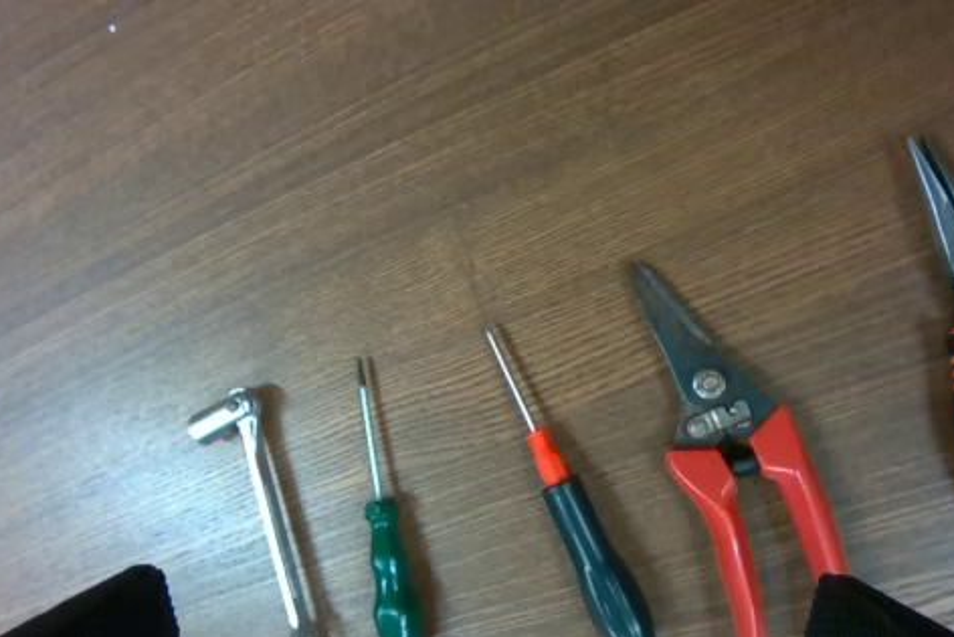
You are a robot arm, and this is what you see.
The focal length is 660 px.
If the gripper drifted off the red-and-black screwdriver seen at (x=609, y=587) and ended up over the green screwdriver seen at (x=399, y=609), which way did it drift, right or left?
Answer:
left
To make space for a caption beside the red-and-black screwdriver seen at (x=609, y=587), away from the green screwdriver seen at (x=399, y=609), should the image be padded on the left or right edge?
Answer:
right
